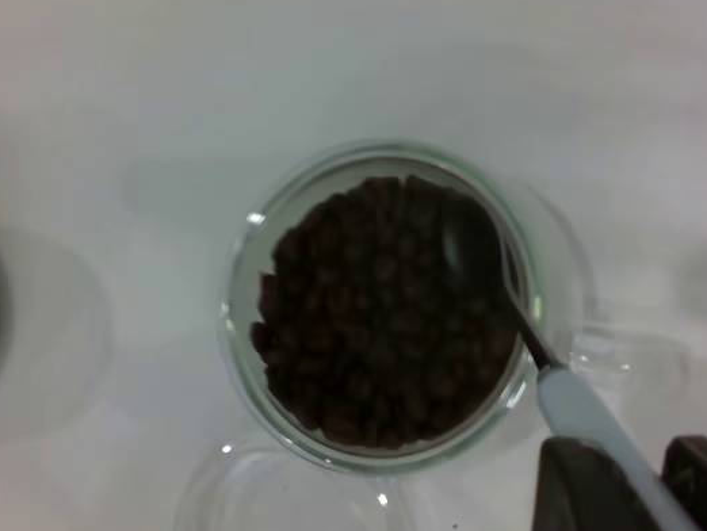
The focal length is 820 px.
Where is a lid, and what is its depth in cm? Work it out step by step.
Pixel: (267, 522)
Opposite edges: (179, 512), (408, 512)
Apparent size = 408 - 179 = 229 px
Real size ≈ 8.8 cm
Depth = focal length · real size / apparent size = 820 · 8.8 / 229 = 31.5 cm
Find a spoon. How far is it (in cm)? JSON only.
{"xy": [476, 251], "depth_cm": 21.3}
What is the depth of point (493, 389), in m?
0.21
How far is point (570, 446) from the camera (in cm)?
11.9
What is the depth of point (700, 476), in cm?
11.4
